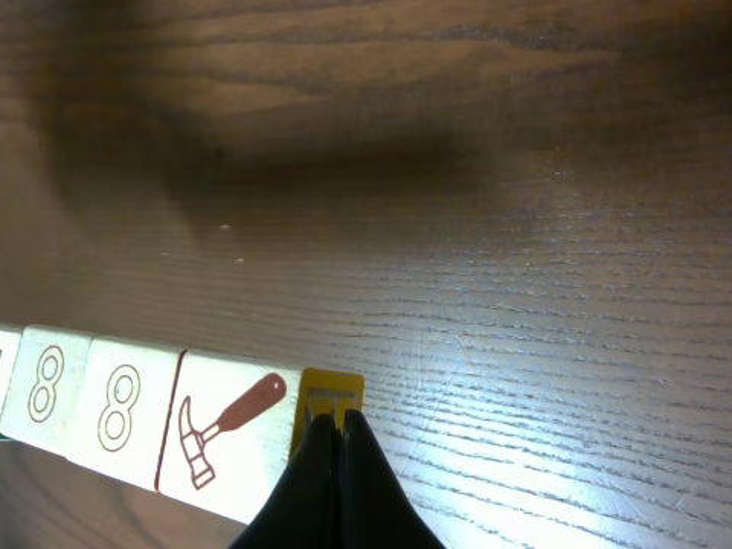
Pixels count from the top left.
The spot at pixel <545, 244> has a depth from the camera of one hundred seventy-three millimetres.
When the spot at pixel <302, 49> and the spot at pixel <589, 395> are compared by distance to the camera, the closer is the spot at pixel <589, 395>.
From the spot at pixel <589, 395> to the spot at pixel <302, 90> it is one hundred fifty-eight millimetres.
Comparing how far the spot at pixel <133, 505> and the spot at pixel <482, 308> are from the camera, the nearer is the spot at pixel <482, 308>.
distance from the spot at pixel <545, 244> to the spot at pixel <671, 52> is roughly sixty-six millimetres
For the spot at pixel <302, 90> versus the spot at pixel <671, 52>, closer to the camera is the spot at pixel <671, 52>.
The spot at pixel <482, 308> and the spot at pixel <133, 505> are two hundred forty-five millimetres apart.
